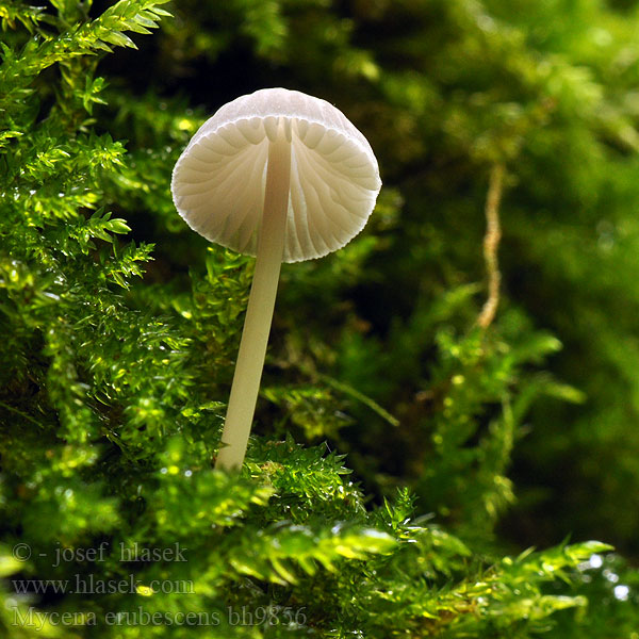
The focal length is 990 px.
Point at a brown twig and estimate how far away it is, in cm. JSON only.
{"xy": [492, 245], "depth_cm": 9.1}
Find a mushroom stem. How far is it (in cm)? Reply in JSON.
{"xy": [257, 308], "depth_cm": 6.1}
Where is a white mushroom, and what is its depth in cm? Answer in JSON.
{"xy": [274, 207], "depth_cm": 6.1}
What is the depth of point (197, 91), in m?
0.09
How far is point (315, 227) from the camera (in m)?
0.07
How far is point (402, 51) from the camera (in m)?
0.10
